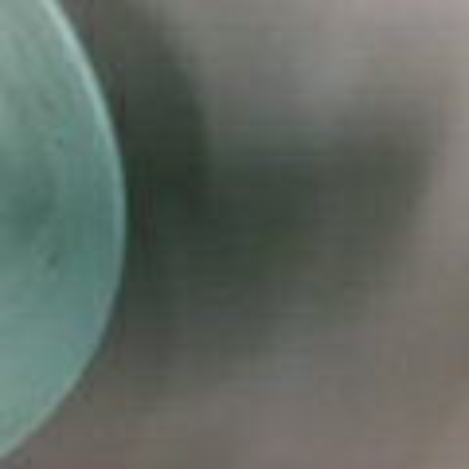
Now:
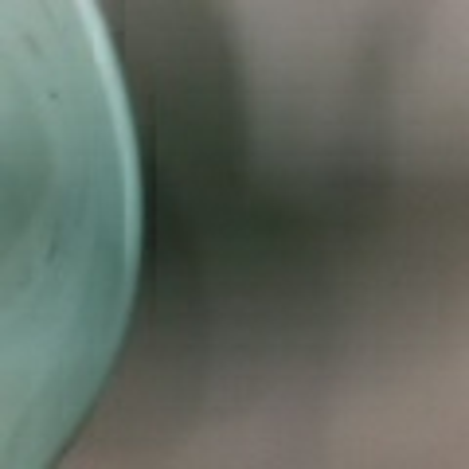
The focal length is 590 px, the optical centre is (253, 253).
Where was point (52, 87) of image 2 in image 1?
[61, 137]
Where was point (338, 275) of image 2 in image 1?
[277, 289]
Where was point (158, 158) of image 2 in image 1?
[138, 191]
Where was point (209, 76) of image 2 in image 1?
[180, 131]
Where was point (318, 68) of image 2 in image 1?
[264, 129]
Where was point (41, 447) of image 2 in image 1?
[42, 402]
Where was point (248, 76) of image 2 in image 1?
[210, 132]
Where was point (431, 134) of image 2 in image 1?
[350, 183]
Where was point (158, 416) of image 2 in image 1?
[128, 400]
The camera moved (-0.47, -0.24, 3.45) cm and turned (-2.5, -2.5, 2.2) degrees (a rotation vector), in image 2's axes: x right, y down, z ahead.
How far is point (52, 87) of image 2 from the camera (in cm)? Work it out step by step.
Same point in image 1: (61, 137)
Lens distortion: small
With the camera's turn undone = (61, 137) rotated by (2.5, 2.5, -2.2) degrees = (83, 119)
Disparity in y = 119 - 87 = 32 px
Pixels from centre = 119 - 253 = -134 px
Depth = (focal length * move down - pixels from centre * move ahead) / disparity = (590 * (-0.24) - (-134) * 3.45) / 32 = (-141.6 - (-462.3)) / 32 = 320.7 / 32 = 10.0 cm
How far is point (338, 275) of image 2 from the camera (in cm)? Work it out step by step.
Same point in image 1: (277, 289)
Lens distortion: small
With the camera's turn undone = (277, 289) rotated by (2.5, 2.5, -2.2) degrees = (304, 262)
Disparity in x = 304 - 338 = -34 px
Pixels from centre = 304 - 253 = 51 px
Depth = (focal length * move right - pixels from centre * move ahead) / disparity = (590 * (-0.47) - 51 * 3.45) / (-34) = (-277.3 - 175.95) / (-34) = -453.25 / (-34) = 13.3 cm
